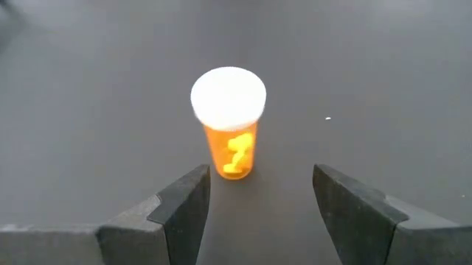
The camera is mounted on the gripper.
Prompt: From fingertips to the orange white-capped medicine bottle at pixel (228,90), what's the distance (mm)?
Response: 42

